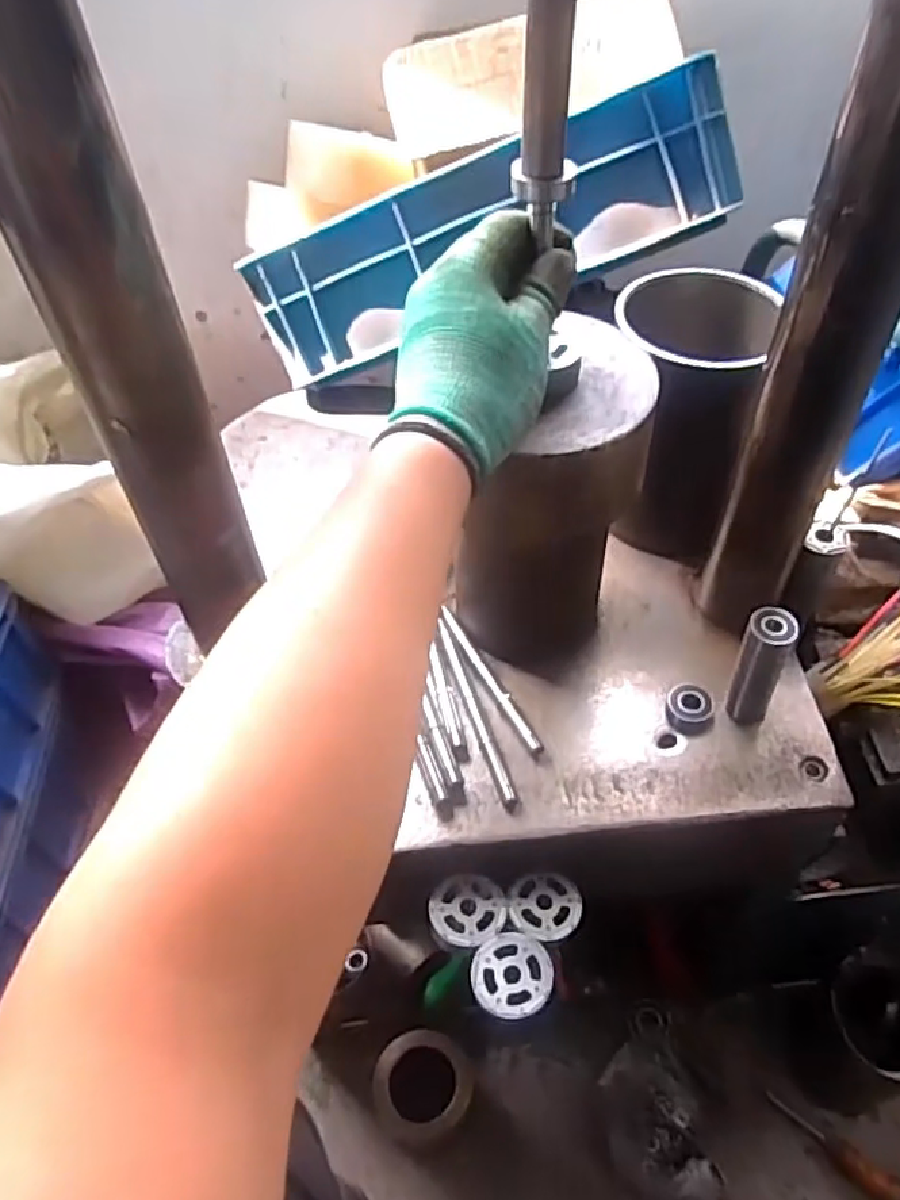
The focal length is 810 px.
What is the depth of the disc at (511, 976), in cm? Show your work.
Opposite edges: (511, 931), (511, 1021)
Real size ≈ 5.9 cm
Apparent size = 1021 - 931 = 90 px
Distance from the camera = focal length * real size / apparent size = 810 * 5.9 / 90 = 53.1 cm
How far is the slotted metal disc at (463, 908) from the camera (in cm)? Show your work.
Opposite edges: (427, 912), (508, 912)
Real size ≈ 5.5 cm
Apparent size = 508 - 427 = 81 px
Distance from the camera = focal length * real size / apparent size = 810 * 5.5 / 81 = 55.0 cm
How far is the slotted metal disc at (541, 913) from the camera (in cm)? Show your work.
Opposite edges: (509, 908), (583, 908)
Real size ≈ 5.2 cm
Apparent size = 583 - 509 = 74 px
Distance from the camera = focal length * real size / apparent size = 810 * 5.2 / 74 = 56.9 cm
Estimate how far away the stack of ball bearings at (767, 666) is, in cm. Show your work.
Opposite edges: (782, 608), (737, 726)
Real size ≈ 8.9 cm
Apparent size = sqrt((782 - 737)^2 + (726 - 608)^2) = 126 px
Distance from the camera = focal length * real size / apparent size = 810 * 8.9 / 126 = 57.2 cm
